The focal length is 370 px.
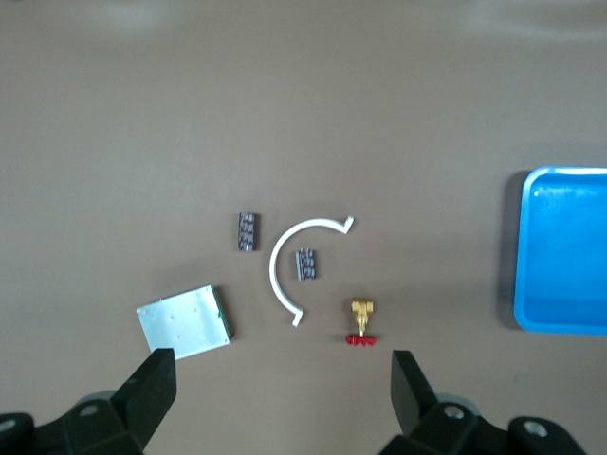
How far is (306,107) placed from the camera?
1.975ft

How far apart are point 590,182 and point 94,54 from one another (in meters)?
0.84

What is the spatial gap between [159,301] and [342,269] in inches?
11.91

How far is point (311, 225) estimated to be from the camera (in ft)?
1.94

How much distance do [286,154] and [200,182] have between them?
0.15 m

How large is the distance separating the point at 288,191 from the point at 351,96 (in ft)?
0.61

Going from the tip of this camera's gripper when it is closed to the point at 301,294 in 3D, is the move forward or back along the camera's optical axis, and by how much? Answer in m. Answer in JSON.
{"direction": "forward", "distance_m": 0.456}

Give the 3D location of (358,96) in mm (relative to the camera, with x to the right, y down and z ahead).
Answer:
(85, -221, 598)

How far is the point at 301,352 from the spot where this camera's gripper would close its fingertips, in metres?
0.48

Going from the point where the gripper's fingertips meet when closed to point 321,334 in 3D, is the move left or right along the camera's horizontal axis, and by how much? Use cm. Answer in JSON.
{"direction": "right", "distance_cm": 3.6}

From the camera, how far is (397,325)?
61.9 centimetres

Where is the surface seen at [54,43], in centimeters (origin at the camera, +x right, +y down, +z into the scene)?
(-42.0, -31.4, 60.8)

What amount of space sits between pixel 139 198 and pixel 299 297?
1.040 ft

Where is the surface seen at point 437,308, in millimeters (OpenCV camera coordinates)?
(220, 129, 615)

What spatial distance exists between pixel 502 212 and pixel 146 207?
0.59m

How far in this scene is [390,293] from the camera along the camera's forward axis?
0.62 metres

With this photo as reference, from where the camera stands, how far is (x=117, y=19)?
0.60 meters

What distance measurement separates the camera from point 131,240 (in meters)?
0.62

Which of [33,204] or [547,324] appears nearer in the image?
[547,324]

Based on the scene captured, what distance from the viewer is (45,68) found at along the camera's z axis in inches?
24.06

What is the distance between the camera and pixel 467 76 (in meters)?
0.59

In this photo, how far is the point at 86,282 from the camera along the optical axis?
0.63m

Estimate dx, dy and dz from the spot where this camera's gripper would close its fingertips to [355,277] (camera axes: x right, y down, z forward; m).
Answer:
(0.092, 0.014, 0.452)
